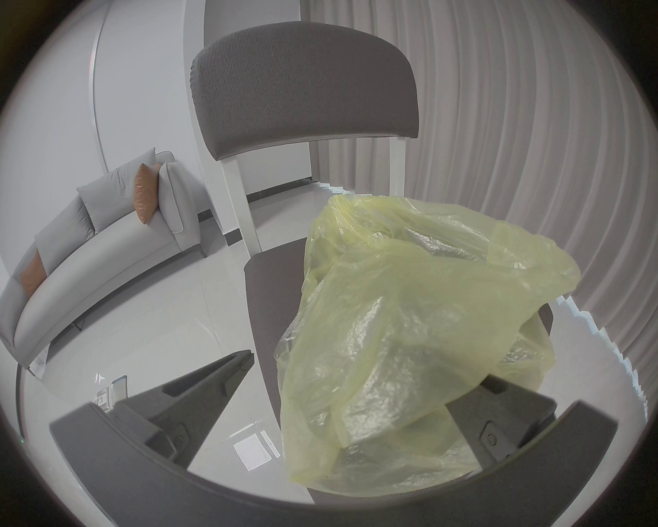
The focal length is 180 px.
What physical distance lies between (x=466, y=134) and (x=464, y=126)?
5.8 centimetres

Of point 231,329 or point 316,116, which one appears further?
point 231,329

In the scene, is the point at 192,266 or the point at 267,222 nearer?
the point at 192,266

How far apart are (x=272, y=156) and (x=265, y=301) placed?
76.16 inches

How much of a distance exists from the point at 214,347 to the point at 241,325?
0.14 metres

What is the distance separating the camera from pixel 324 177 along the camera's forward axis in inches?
76.21

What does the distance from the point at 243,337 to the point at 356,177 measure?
5.080 feet

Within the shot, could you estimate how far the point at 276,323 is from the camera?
7.32 inches

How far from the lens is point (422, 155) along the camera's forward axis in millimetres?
1055

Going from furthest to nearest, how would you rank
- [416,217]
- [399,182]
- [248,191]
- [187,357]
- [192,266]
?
[248,191]
[192,266]
[187,357]
[399,182]
[416,217]

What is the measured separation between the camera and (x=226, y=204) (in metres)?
1.00

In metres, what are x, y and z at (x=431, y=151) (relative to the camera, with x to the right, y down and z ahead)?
(0.686, -0.764, 0.979)

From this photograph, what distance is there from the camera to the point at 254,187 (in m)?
1.71

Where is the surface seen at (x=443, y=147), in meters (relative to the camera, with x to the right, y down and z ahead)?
(0.744, -0.770, 0.913)

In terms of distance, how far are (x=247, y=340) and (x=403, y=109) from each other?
821mm

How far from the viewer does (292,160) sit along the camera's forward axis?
181.5 centimetres

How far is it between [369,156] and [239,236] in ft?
4.04

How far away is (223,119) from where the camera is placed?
0.528 feet

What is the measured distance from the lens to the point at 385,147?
47.53 inches

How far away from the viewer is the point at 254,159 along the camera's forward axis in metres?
1.55

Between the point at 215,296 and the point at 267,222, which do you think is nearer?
the point at 215,296

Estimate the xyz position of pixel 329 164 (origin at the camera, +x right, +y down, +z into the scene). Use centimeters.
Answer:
(-0.2, -107.2, 176.1)

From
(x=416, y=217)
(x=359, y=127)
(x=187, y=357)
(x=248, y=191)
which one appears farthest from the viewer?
(x=248, y=191)
